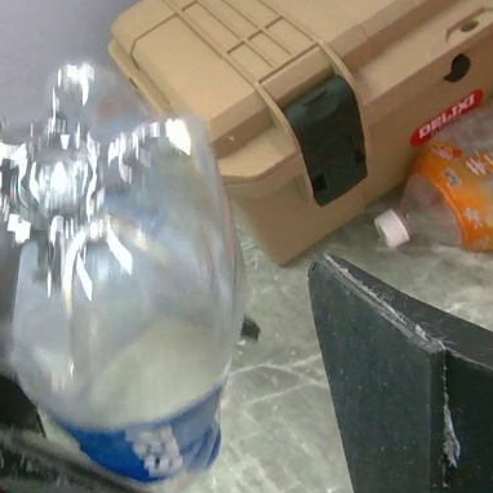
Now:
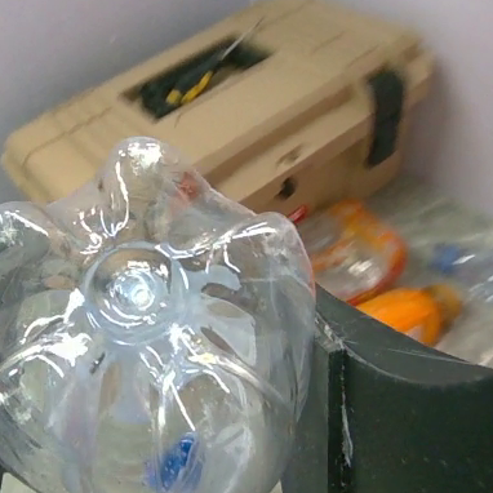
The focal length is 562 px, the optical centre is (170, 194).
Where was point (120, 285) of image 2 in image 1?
moved
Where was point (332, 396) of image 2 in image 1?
on the gripper
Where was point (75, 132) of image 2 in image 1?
[188, 10]
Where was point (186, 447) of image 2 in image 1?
moved
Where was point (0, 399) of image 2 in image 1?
moved
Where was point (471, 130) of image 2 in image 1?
out of view
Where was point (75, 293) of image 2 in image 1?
moved
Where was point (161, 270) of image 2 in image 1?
moved
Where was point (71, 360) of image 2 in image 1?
moved
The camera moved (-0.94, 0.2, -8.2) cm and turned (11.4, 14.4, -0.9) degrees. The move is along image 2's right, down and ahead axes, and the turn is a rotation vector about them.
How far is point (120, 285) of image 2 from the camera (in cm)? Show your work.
Same point in image 1: it moved, so can't triangulate
Depth ≈ 9.1 cm
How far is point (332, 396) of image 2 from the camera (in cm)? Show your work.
Same point in image 1: it moves with the camera, so can't triangulate
Depth ≈ 8.4 cm
